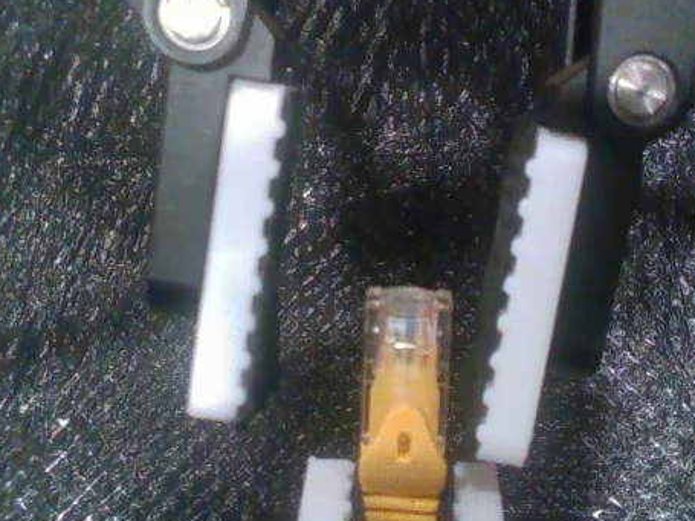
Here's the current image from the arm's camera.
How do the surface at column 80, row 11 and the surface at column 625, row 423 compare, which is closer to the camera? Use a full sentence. Out of the surface at column 80, row 11 and the surface at column 625, row 423, closest to the camera is the surface at column 625, row 423.
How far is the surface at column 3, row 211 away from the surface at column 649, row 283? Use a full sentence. The distance separating the surface at column 3, row 211 and the surface at column 649, row 283 is roughly 10.7 inches.
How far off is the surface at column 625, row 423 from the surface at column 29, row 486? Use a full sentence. The surface at column 29, row 486 and the surface at column 625, row 423 are 9.6 inches apart.
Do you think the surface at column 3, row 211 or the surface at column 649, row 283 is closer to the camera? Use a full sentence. Between the surface at column 3, row 211 and the surface at column 649, row 283, the one closer to the camera is the surface at column 649, row 283.
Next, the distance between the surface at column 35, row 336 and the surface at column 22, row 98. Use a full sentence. The distance separating the surface at column 35, row 336 and the surface at column 22, row 98 is roughly 4.0 inches.
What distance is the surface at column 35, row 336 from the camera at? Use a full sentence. Looking through the camera, the surface at column 35, row 336 is about 15.9 inches away.
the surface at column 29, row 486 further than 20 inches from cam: Nope.
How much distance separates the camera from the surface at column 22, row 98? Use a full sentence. The z-distance from the camera to the surface at column 22, row 98 is 16.3 inches.
